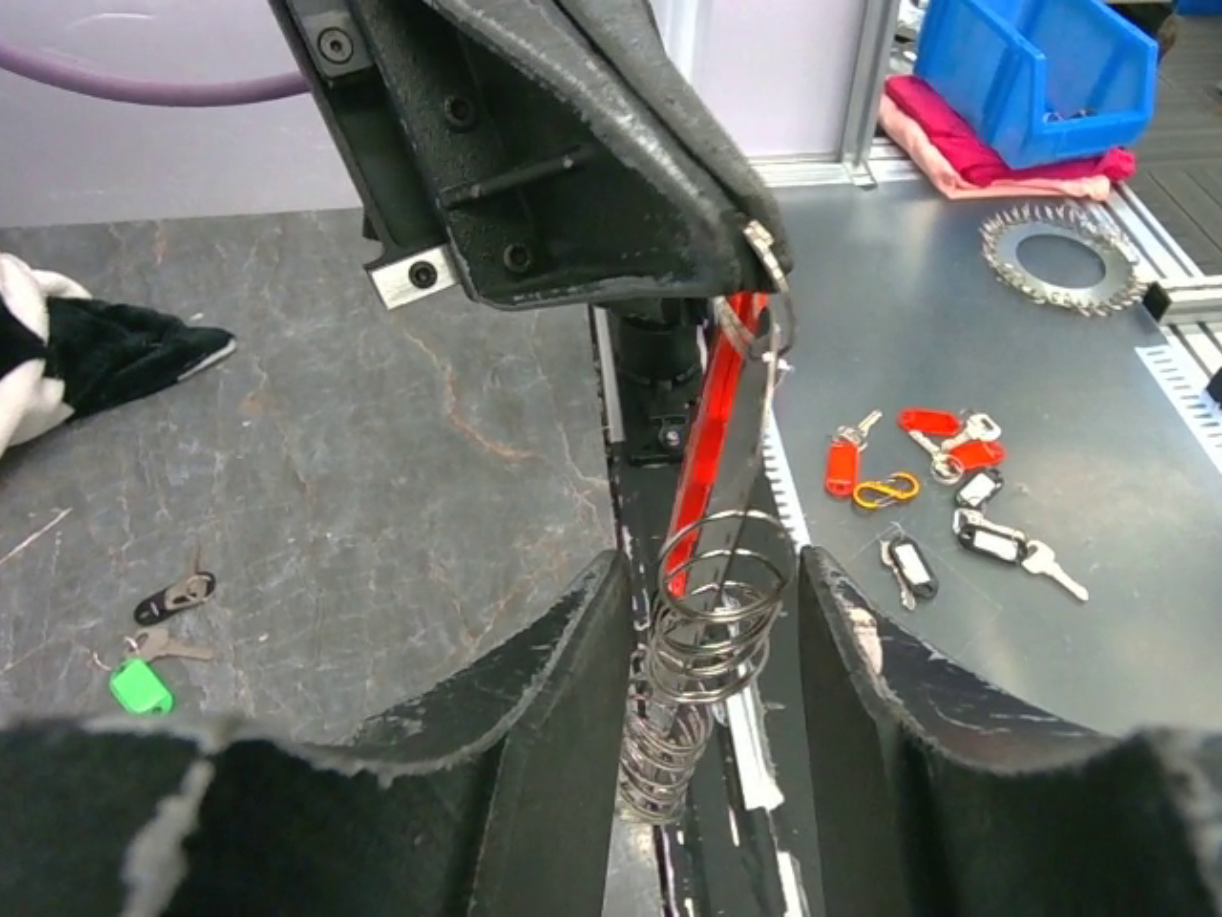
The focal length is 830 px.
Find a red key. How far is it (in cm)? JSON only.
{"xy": [930, 421], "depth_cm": 65.0}
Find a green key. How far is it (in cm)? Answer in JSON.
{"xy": [138, 686], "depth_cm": 48.1}
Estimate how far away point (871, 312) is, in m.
0.74
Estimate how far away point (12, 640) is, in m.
0.50
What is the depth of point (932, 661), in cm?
9.5
